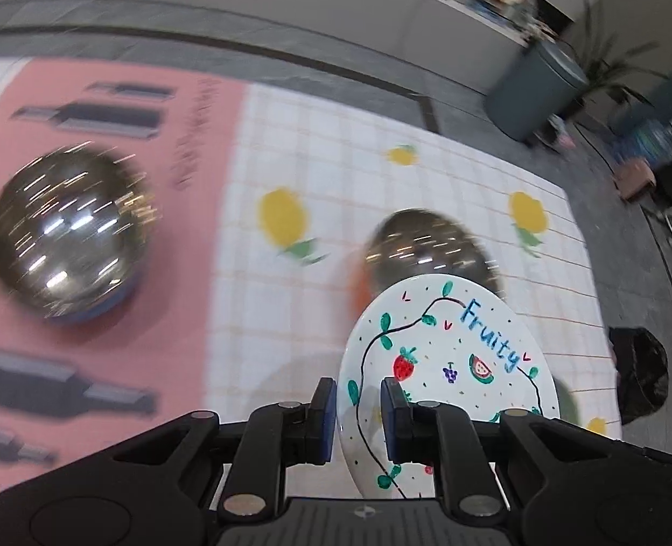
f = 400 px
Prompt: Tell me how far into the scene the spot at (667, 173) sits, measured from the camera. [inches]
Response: 74.3 inches

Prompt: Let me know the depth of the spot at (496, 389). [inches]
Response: 7.8 inches

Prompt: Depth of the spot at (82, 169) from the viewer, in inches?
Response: 9.4 inches

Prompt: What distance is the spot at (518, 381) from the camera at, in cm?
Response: 20.4 centimeters

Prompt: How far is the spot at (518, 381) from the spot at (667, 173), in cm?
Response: 273.9 centimeters

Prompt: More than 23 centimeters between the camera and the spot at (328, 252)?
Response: Yes

